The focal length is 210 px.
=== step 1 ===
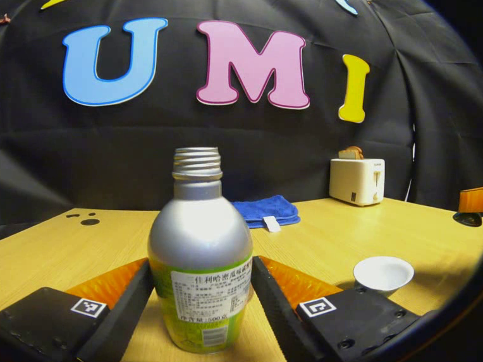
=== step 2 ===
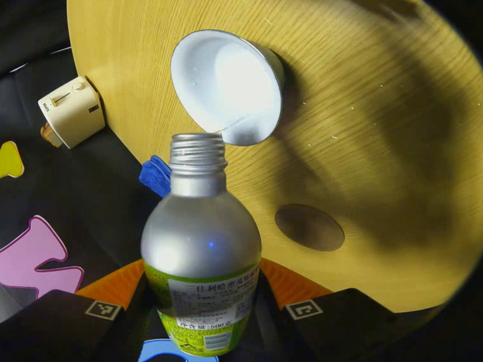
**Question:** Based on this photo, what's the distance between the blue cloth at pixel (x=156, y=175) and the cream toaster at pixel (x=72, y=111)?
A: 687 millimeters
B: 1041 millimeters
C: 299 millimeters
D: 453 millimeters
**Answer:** C

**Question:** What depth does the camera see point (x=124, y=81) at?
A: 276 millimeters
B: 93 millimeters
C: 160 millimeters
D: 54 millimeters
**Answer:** A

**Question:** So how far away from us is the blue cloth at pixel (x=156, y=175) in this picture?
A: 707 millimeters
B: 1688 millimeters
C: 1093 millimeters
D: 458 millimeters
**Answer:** D

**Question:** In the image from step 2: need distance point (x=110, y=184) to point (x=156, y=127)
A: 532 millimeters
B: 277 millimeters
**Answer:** B

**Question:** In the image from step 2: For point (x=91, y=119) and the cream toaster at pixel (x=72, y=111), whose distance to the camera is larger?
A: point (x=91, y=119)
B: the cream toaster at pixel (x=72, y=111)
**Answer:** A

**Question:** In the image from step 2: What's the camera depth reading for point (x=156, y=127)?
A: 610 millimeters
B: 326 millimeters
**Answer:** B

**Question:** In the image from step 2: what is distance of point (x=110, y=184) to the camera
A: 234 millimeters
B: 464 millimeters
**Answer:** B

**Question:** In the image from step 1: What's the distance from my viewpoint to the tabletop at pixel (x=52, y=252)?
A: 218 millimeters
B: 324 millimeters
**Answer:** A

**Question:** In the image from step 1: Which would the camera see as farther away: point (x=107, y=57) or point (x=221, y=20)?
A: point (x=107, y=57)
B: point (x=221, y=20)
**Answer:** B

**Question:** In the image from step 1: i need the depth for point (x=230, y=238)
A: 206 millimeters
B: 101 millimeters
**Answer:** B

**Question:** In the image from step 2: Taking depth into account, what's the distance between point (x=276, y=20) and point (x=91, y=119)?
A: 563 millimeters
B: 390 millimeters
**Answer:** A

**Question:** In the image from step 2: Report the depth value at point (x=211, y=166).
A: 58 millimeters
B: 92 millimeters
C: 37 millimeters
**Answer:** B

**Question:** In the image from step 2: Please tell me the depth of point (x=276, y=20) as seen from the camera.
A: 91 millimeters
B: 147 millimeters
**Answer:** A

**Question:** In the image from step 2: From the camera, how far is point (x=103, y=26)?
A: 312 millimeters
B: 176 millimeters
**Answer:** B

